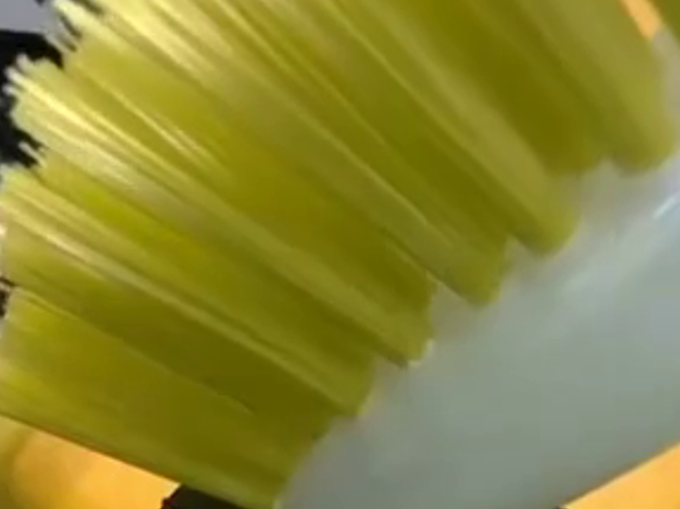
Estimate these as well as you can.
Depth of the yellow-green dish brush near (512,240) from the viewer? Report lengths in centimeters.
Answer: Depth: 6.0 centimeters.
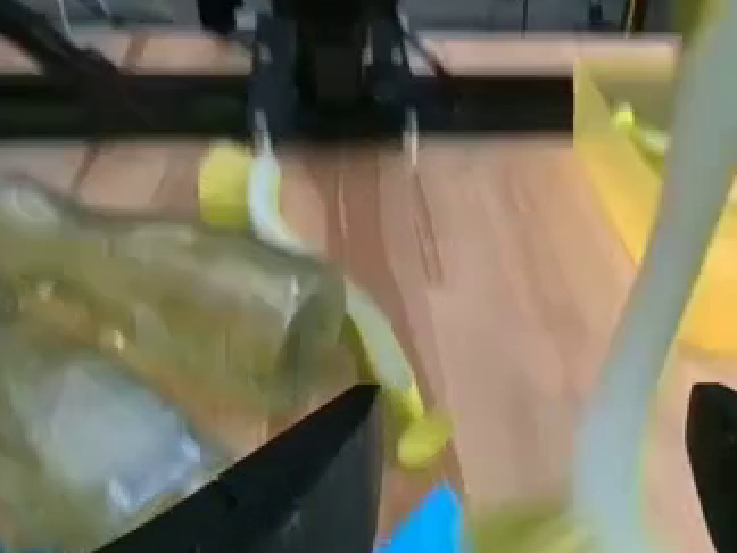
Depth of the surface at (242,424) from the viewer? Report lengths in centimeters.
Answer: Depth: 36.6 centimeters.
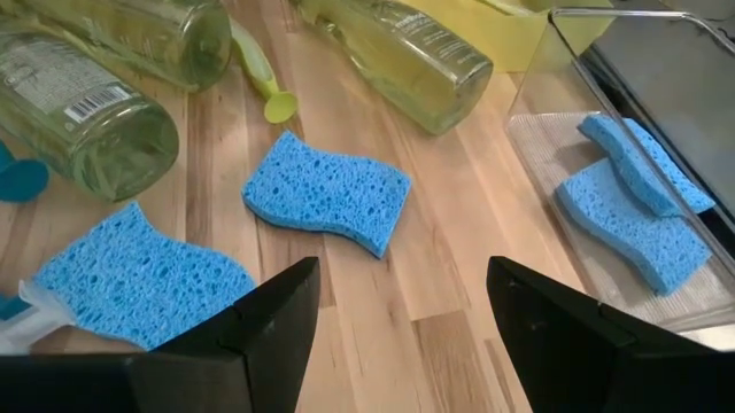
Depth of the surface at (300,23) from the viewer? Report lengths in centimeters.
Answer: Depth: 38.2 centimeters.
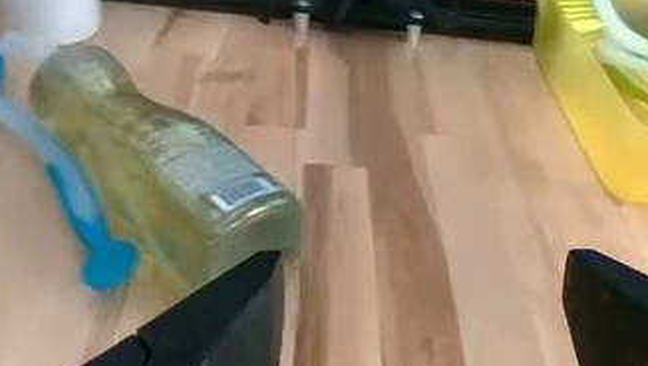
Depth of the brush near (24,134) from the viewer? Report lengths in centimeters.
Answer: Depth: 41.3 centimeters.
